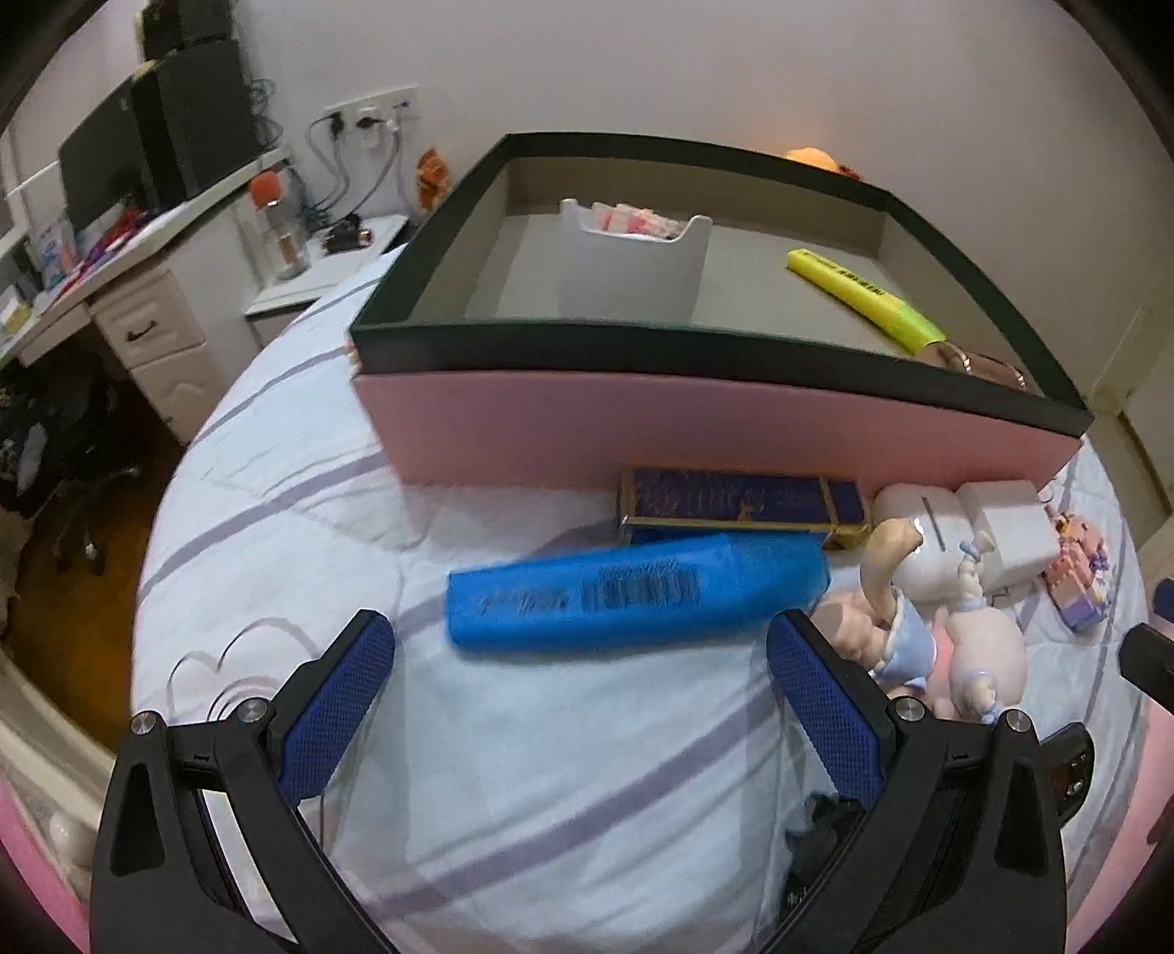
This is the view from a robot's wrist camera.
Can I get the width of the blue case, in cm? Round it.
roughly 3 centimetres
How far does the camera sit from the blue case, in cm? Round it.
roughly 11 centimetres
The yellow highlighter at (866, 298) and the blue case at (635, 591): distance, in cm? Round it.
roughly 21 centimetres
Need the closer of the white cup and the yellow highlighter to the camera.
the white cup
